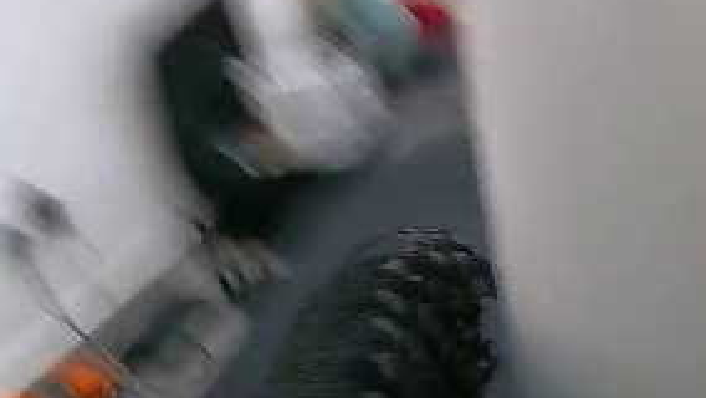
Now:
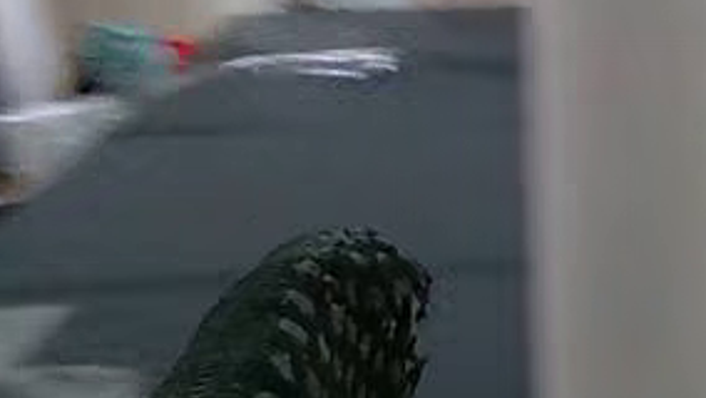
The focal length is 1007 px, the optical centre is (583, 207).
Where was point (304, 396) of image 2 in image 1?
on the gripper
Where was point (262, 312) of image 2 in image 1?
on the gripper
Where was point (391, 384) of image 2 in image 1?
on the gripper
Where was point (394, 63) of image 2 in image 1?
hidden
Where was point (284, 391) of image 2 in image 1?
on the gripper
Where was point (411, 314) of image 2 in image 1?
on the gripper
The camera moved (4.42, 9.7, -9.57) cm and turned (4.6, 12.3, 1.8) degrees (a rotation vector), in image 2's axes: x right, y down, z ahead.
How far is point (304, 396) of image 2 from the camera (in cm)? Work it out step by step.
In image 1: it moves with the camera, so can't triangulate
Estimated depth ≈ 7.4 cm
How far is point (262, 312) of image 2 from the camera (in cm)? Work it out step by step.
In image 1: it moves with the camera, so can't triangulate
Estimated depth ≈ 7.8 cm
